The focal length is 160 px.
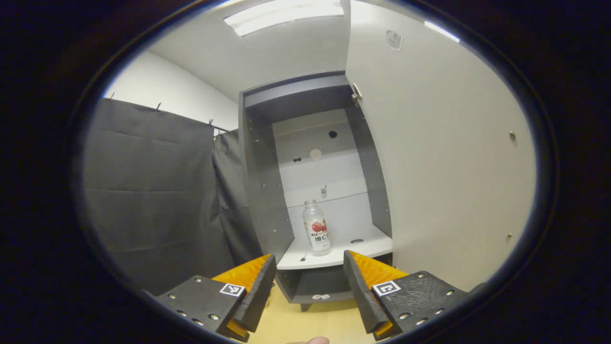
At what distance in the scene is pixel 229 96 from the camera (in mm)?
2254

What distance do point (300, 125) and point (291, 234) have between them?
22.33 inches

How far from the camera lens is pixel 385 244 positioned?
379 mm

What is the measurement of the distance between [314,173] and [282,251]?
0.38m

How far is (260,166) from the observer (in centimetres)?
48.8

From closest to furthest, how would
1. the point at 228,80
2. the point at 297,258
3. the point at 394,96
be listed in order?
1. the point at 394,96
2. the point at 297,258
3. the point at 228,80

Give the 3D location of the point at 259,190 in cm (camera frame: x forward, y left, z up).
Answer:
(44.4, 13.7, -5.1)

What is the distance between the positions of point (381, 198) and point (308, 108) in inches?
19.21

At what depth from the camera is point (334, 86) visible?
406 mm

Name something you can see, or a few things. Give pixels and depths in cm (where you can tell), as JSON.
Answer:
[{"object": "bottle", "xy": [317, 226], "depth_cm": 42.3}, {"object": "cabinet", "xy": [260, 190], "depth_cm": 45.1}, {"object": "door", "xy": [444, 157]}]

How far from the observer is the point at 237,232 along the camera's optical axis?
3.325 ft

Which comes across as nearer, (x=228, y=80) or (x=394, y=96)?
(x=394, y=96)

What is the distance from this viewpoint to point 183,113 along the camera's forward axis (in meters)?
1.25

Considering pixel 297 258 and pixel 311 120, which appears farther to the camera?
pixel 311 120

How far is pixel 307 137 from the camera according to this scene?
2.219 ft

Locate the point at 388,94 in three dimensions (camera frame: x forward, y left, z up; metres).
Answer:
(0.225, -0.162, 0.178)

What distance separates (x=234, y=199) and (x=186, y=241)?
0.54 metres

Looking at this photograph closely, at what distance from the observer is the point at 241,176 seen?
111.6 cm
